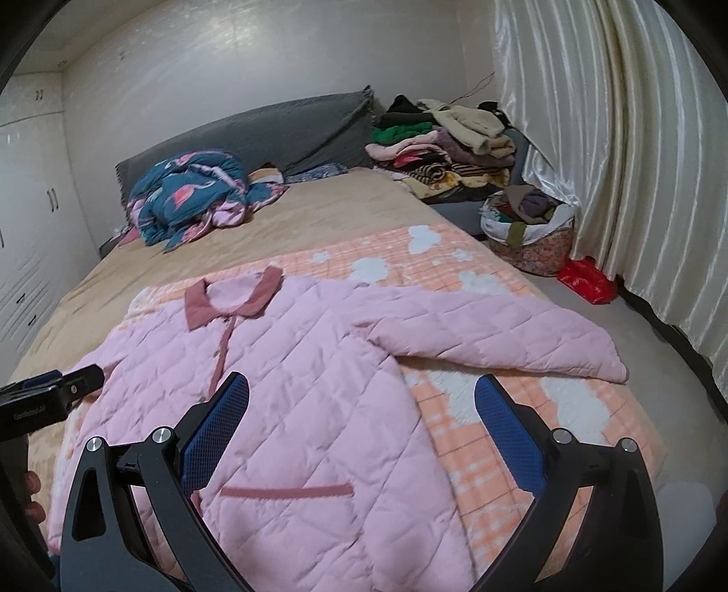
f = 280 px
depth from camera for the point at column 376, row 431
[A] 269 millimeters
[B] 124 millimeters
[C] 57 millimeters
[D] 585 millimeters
[A]
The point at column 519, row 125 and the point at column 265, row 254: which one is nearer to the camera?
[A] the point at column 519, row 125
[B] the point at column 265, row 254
[B]
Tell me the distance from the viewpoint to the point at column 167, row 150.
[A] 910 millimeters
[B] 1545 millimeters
[B]
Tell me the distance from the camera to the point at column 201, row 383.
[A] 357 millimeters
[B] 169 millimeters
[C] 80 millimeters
[A]
